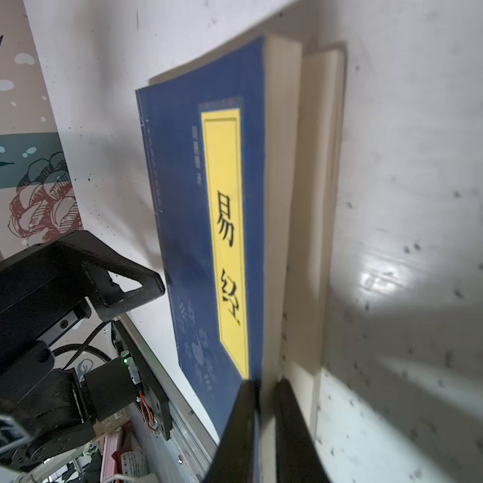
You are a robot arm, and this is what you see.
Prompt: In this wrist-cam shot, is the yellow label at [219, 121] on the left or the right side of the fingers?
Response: left

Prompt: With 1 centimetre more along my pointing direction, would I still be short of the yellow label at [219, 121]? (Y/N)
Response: Y

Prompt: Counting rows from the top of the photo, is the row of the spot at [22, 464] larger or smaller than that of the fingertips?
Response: larger

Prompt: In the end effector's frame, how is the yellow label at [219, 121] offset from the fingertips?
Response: left 1.3 cm, up 7.9 cm, forward 3.0 cm

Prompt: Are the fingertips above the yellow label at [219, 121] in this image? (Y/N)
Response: N

